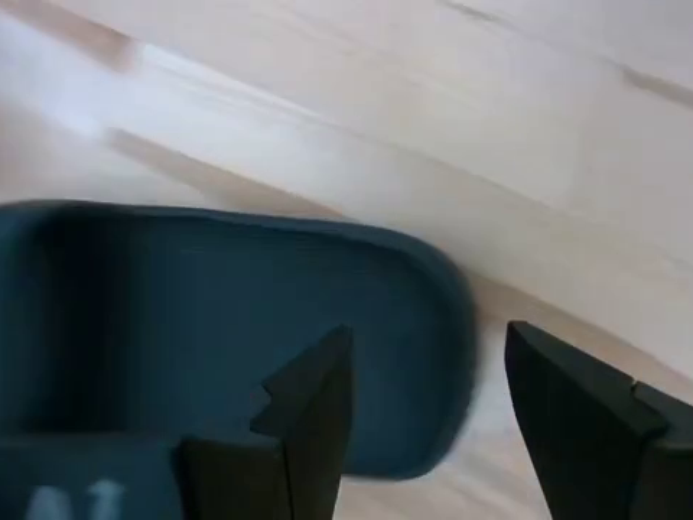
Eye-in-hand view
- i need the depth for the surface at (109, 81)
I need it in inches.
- 7.8 inches.
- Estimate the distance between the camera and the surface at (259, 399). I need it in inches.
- 2.8 inches.
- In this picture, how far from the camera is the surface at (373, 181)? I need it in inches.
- 6.2 inches.
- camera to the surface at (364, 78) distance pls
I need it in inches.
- 6.2 inches.
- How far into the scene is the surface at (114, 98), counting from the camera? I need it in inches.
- 7.8 inches.
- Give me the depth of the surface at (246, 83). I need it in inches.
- 6.9 inches.
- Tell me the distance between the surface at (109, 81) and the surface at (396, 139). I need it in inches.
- 4.9 inches.
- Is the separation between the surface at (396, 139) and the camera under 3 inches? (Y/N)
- N.
